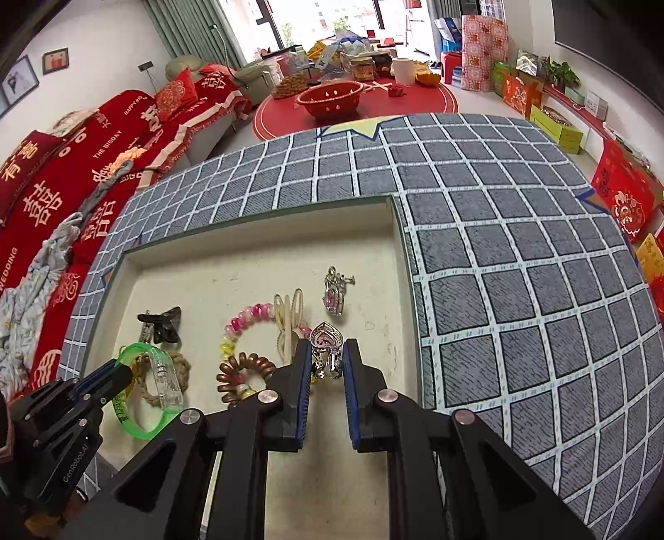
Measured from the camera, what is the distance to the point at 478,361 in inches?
4.81

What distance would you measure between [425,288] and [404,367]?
53mm

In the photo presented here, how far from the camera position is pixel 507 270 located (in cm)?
14.4

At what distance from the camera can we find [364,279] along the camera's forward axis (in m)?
0.168

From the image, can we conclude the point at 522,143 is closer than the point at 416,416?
No

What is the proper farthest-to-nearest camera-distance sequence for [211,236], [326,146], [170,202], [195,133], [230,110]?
1. [230,110]
2. [195,133]
3. [170,202]
4. [326,146]
5. [211,236]

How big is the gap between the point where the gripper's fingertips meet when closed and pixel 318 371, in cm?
1.0

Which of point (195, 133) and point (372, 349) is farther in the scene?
point (195, 133)

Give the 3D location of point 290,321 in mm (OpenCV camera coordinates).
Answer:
(-21, 23, 155)

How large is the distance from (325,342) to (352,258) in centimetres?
6.9

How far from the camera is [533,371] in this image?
108 mm

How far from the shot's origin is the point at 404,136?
251 millimetres

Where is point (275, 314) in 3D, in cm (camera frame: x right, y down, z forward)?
(-3.2, 2.0, 16.3)

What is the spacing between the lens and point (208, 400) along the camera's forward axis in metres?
0.147

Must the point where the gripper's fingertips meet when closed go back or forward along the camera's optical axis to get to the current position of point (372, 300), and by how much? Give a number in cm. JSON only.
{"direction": "forward", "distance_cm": 2.9}

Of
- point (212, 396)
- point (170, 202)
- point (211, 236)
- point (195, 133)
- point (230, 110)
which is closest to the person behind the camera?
point (212, 396)

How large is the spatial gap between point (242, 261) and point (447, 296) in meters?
0.157

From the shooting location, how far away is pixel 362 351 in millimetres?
144

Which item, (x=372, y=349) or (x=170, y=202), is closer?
(x=372, y=349)

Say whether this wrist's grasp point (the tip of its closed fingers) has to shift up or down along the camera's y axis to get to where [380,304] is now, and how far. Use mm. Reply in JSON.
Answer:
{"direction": "up", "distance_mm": 24}

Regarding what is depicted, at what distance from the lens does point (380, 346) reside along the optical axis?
14.2 centimetres

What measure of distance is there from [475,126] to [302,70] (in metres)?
1.013

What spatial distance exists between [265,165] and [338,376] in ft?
0.870

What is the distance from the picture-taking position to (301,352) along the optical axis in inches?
4.32

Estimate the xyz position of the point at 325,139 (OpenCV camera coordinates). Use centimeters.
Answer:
(0.0, -18.3, 28.9)

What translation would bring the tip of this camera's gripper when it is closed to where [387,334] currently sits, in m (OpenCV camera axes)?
(0.036, -0.007, 0.016)

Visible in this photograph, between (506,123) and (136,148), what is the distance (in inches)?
65.04
